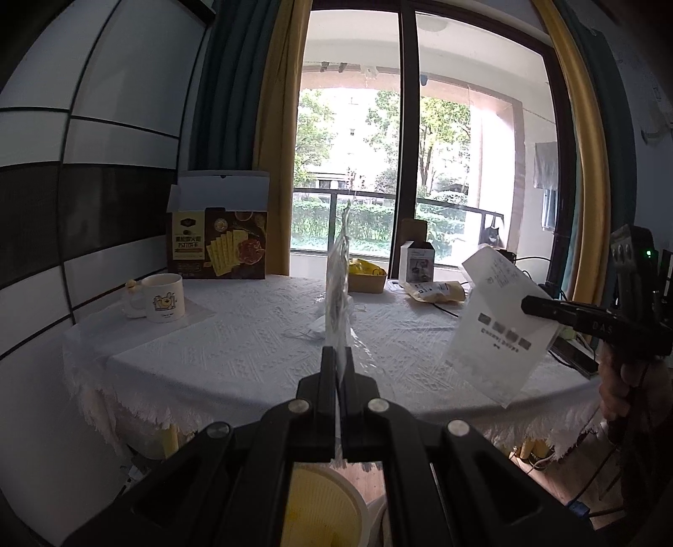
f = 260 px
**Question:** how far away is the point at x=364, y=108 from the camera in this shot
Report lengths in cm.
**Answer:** 204.8 cm

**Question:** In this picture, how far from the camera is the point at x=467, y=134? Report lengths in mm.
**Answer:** 2119 mm

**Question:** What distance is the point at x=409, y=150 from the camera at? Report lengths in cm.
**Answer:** 87.6 cm

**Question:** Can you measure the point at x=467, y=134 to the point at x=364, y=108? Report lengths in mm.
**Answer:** 1143 mm

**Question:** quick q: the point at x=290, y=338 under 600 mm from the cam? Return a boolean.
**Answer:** true

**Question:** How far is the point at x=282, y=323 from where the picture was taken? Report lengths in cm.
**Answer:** 52.5 cm

